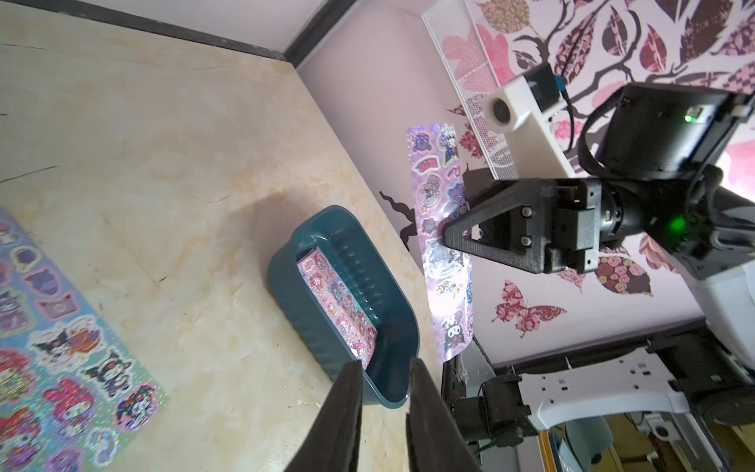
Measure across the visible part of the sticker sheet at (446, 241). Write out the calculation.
Real span ≈ 17.1 cm
Opposite edges: (429, 126), (462, 350)
Span in the image = √((462 - 429)² + (350 - 126)²) = 226 px
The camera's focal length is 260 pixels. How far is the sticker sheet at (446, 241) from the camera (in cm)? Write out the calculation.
Depth = focal length · real span / span in the image = 260 · 17.1 / 226 = 19.7 cm
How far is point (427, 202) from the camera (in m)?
0.20
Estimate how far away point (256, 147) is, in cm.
40.0
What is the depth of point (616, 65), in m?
0.51
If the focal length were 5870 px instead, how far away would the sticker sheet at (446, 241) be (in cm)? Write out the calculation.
Depth = focal length · real span / span in the image = 5870 · 17.1 / 226 = 444.1 cm
